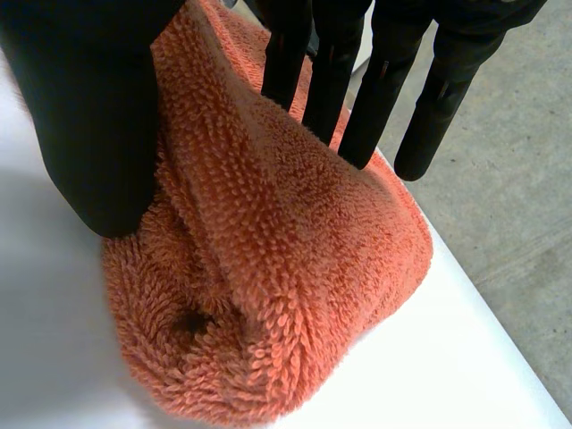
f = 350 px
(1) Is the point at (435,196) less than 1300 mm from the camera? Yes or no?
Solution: yes
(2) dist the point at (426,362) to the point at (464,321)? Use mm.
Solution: 167 mm
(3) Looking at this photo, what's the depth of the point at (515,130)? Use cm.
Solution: 60.7 cm
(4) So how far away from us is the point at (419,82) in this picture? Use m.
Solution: 0.758 m
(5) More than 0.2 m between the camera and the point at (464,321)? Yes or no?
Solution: yes
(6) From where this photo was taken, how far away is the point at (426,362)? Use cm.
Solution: 22.2 cm
